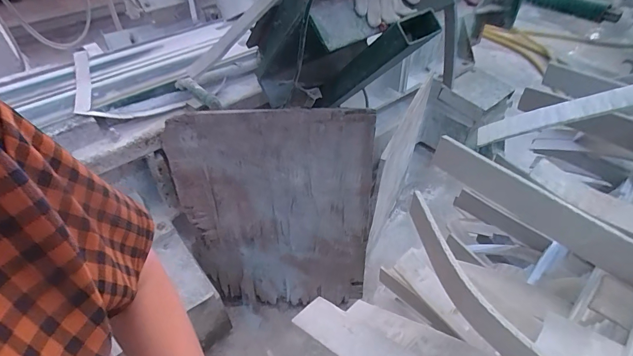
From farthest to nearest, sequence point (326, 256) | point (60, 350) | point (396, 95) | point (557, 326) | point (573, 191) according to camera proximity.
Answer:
point (396, 95) > point (326, 256) > point (573, 191) > point (557, 326) > point (60, 350)

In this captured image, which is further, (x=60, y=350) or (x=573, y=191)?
(x=573, y=191)

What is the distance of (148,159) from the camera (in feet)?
3.098

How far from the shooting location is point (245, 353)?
1.193 m

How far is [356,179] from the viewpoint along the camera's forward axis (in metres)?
0.978

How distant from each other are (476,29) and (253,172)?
5.232ft

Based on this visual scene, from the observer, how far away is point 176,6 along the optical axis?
128.7 cm

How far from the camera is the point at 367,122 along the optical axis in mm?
856

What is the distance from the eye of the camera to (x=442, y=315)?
0.352 meters

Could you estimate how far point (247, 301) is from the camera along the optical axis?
4.230 feet

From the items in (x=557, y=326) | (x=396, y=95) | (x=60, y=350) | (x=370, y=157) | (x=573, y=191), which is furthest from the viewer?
(x=396, y=95)

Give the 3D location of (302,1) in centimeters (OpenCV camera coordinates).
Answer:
(-2.3, -29.7, 59.9)

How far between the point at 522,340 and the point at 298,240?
936 millimetres

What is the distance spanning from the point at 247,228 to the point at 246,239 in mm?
50

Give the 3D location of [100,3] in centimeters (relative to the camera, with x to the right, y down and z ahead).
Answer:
(-135.3, -109.4, 222.7)

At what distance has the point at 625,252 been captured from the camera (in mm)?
252

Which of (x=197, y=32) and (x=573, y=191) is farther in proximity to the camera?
(x=197, y=32)

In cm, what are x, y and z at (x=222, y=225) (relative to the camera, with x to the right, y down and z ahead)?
(-28.9, 14.5, 108.9)

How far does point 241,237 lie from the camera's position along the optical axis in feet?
3.662

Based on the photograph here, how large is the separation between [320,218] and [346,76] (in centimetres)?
45.2

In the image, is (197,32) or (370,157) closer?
(370,157)

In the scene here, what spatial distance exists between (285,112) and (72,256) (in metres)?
0.701

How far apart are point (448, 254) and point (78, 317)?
9.25 inches
